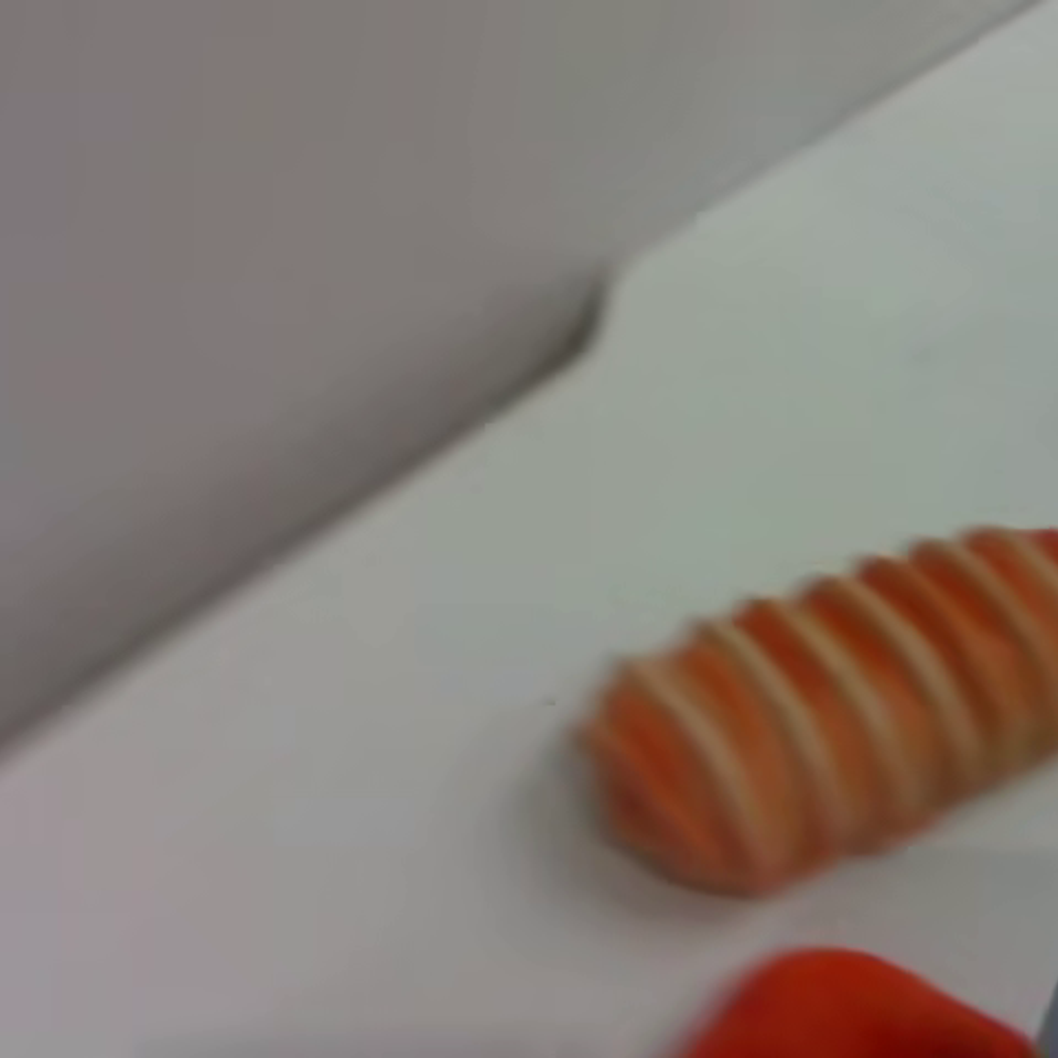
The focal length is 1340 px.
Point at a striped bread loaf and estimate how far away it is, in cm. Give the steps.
Position in the image: (865, 702)
Edge pixels: (817, 580), (916, 830)
Apparent size = √((916 - 817)² + (830 - 580)²) = 269 px
Real size ≈ 6.3 cm
Distance = focal length × real size / apparent size = 1340 × 6.3 / 269 = 31.4 cm
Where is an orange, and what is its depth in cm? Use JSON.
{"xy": [849, 1008], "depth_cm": 23.4}
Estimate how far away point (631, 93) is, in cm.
42.0
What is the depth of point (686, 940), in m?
0.301
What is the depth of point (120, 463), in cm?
33.5
